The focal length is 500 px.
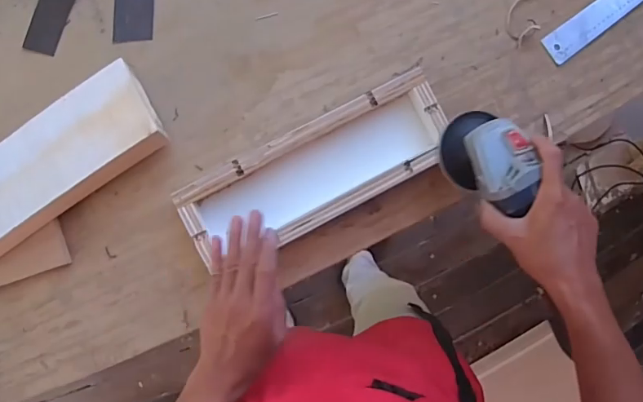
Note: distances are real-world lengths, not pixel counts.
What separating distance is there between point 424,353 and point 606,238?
1.177m

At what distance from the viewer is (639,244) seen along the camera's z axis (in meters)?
1.434

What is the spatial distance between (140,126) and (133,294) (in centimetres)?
20.3

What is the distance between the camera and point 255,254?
0.461 meters

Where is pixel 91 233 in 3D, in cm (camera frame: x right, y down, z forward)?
(-27.7, 4.4, 56.1)

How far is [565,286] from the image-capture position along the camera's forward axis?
0.390m

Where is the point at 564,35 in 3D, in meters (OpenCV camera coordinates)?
(0.315, -0.210, 0.569)

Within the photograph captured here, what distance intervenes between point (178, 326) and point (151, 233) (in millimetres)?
114

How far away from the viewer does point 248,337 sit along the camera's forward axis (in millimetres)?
446

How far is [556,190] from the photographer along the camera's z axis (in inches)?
16.18

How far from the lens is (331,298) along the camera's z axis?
1.321 m

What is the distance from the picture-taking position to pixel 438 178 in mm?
574

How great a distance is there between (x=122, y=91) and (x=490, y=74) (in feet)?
1.410

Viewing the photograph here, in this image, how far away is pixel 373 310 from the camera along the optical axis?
87.9 cm

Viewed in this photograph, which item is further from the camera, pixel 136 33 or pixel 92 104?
pixel 136 33

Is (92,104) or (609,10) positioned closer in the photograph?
(92,104)

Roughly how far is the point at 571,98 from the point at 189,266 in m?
0.510

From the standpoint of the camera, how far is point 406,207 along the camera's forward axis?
1.891ft

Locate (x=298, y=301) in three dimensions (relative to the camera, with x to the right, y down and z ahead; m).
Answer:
(-0.065, 0.276, 1.361)

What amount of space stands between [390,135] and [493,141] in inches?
5.36
